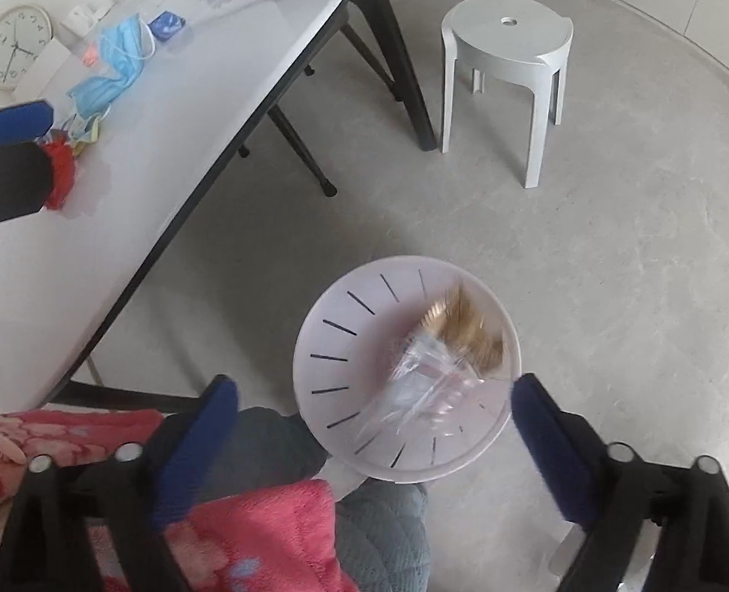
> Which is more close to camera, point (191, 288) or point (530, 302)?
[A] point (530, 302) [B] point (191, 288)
A
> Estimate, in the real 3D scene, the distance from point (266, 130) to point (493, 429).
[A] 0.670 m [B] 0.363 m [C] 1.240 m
C
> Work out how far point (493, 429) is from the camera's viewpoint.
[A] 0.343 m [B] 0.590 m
A
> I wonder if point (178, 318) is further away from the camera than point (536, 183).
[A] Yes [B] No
A
